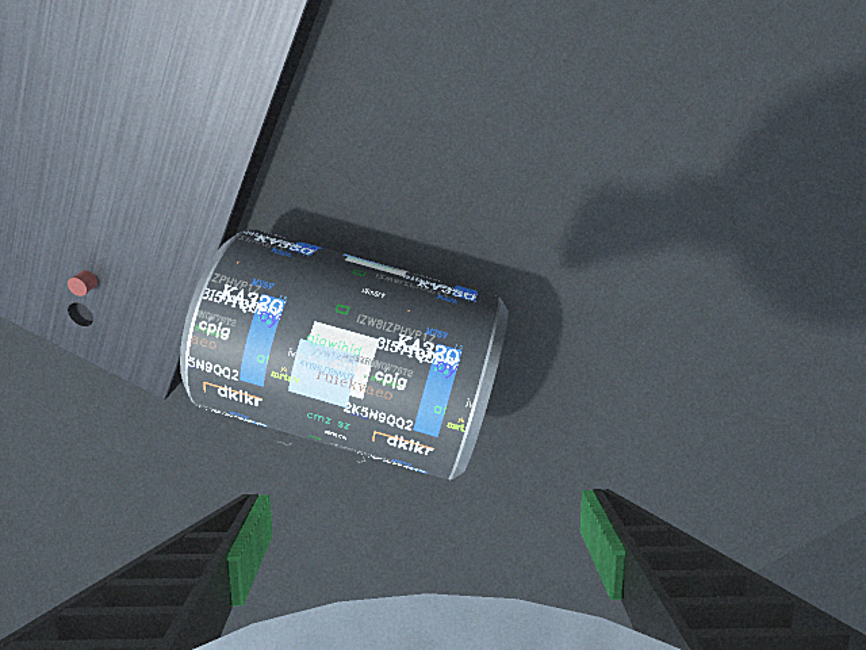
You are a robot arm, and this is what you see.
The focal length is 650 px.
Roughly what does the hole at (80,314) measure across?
1.3 centimetres
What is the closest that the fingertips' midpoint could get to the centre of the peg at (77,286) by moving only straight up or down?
18.3 centimetres
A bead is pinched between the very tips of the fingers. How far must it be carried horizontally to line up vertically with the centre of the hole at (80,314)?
19.6 centimetres
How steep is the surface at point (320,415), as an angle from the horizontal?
6 degrees
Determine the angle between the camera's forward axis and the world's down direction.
31 degrees
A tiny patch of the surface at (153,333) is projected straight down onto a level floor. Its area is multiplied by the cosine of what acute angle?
0 degrees
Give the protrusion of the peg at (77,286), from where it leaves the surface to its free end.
0.8 centimetres
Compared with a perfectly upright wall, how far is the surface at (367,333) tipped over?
42 degrees
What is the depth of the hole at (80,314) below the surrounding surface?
0.5 centimetres
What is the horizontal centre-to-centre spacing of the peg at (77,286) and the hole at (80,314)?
2.1 centimetres
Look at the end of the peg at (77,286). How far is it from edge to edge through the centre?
0.9 centimetres
